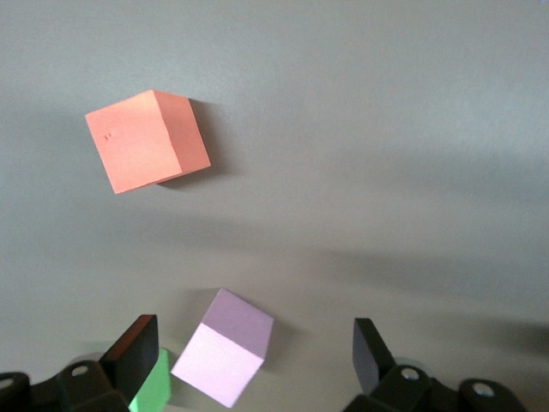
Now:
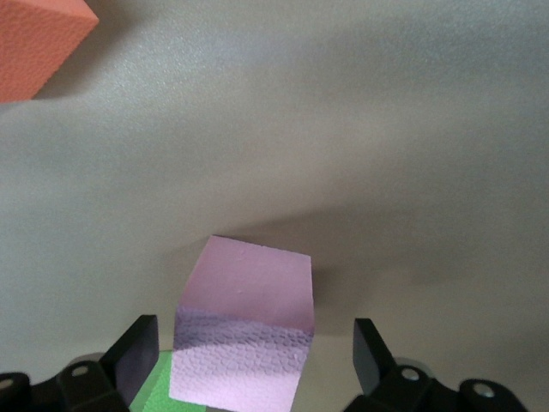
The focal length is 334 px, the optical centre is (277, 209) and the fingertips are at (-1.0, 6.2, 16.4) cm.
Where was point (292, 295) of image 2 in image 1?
[257, 337]
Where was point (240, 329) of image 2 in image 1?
[227, 346]
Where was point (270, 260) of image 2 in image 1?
[251, 314]
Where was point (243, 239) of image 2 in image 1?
[239, 296]
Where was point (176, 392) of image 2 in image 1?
[180, 370]
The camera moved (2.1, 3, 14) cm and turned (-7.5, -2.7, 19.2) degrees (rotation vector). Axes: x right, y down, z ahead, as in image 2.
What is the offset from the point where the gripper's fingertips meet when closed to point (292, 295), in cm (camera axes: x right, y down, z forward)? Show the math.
In image 1: (257, 337)
Lens distortion: small, but the shift is too small to rely on once the turn is undone
Estimated depth: about 15.5 cm
Right of the camera = (x - centre x) * depth / focal length = (292 - 277) * 15.5 / 334 = 0.7 cm
Down from the camera = (y - centre y) * depth / focal length = (295 - 209) * 15.5 / 334 = 4.0 cm
Offset = (right, down, depth) - fingertips = (0.7, 4.0, 15.5) - (-1.0, 6.2, 16.4) = (1.7, -2.2, -0.9) cm
Would the fingertips close on that exact spot? no
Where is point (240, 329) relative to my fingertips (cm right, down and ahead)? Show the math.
In image 1: (227, 346)
Lens distortion: small
Without the rotation = (227, 346) rotated by (7.5, 2.7, -19.2) degrees = (283, 303)
Parallax in x = 283 - 240 = 43 px
Pixels from centre = 283 - 277 = 6 px
Depth = (focal length * move right - pixels from centre * move ahead) / parallax = (334 * 2.1 - 6 * 14) / 43 = (701.4 - 84) / 43 = 617.4 / 43 = 14.4 cm
Right of the camera = (x - centre x) * depth / focal length = (240 - 277) * 14.4 / 334 = -1.6 cm
Down from the camera = (y - centre y) * depth / focal length = (329 - 209) * 14.4 / 334 = 5.2 cm
Offset = (right, down, depth) - fingertips = (-1.6, 5.2, 14.4) - (-1.0, 6.2, 16.4) = (-0.6, -1.0, -2.0) cm
Would the fingertips close on that exact spot? maybe
